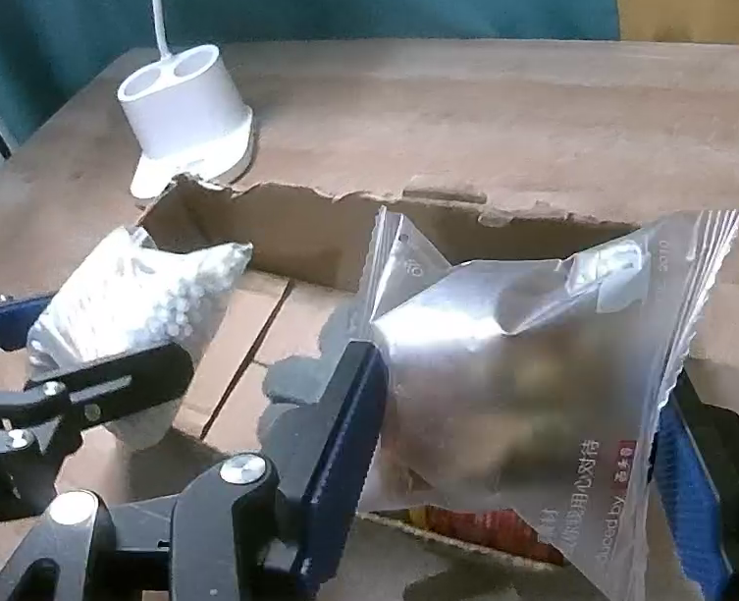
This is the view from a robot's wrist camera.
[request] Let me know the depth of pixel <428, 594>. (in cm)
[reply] 21.0
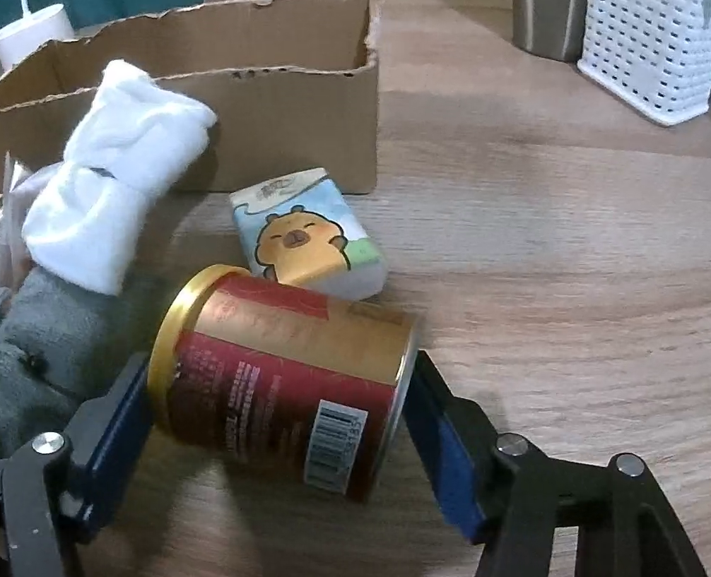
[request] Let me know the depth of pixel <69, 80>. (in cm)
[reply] 26.2
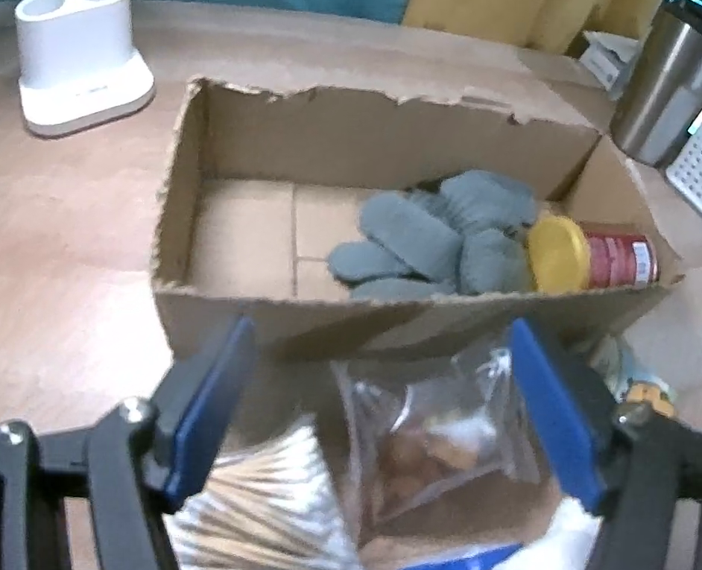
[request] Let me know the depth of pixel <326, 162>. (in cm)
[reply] 25.4
